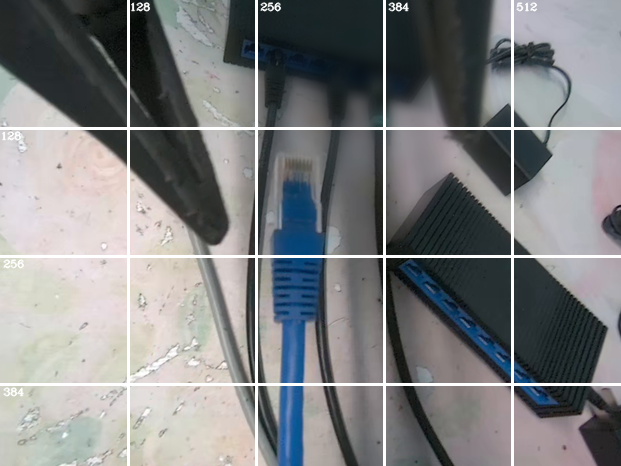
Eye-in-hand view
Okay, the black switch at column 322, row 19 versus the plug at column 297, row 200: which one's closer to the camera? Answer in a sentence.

The plug sits closer.

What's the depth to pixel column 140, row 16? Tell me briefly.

Around 107 mm.

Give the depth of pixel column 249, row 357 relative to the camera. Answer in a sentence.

It's about 209 mm away.

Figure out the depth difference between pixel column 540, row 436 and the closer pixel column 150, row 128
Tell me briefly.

Roughly 166 mm.

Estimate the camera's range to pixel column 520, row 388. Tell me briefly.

Depth: 244 mm.

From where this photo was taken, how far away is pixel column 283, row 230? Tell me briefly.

About 100 mm from the camera.

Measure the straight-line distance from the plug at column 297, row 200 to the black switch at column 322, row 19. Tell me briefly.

Around 214 mm.

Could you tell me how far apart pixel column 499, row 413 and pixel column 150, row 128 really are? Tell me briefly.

About 258 mm, straight-line.

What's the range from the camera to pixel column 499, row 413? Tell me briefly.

Looks like 248 mm.

